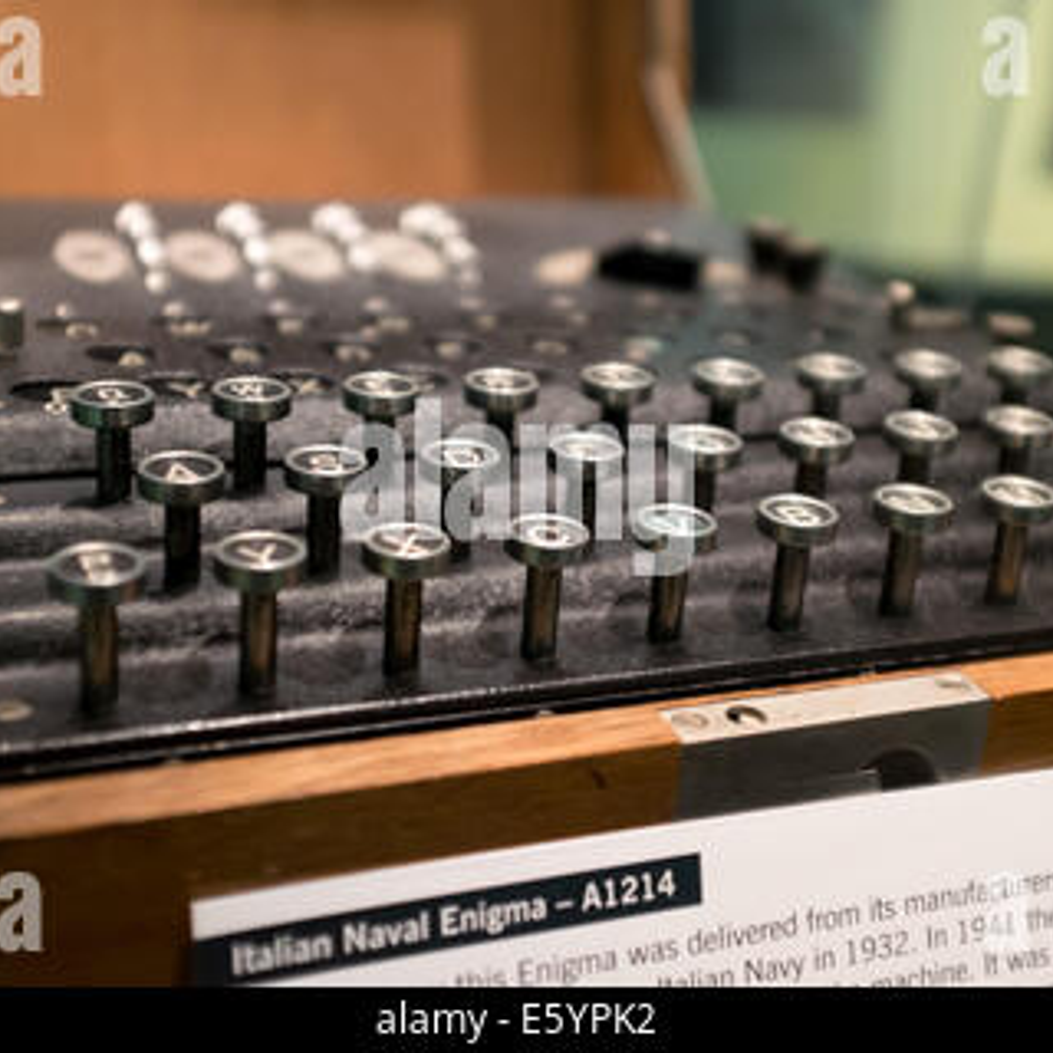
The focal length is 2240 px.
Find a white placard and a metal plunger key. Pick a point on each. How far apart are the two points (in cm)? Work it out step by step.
White placard: pixel (784, 899), depth ≈ 33.4 cm
Metal plunger key: pixel (97, 607), depth ≈ 31.1 cm
Difference in the image plane ≈ 10.8 cm
Depth difference = 33.4 − 31.1 = 2.3 cm
Straight-line distance = √(difference in the image plane² + depth difference²) = √(10.8² + 2.3²) = 11.0 cm
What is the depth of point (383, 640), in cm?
34.3
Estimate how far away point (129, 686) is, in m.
0.33
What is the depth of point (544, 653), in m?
0.34
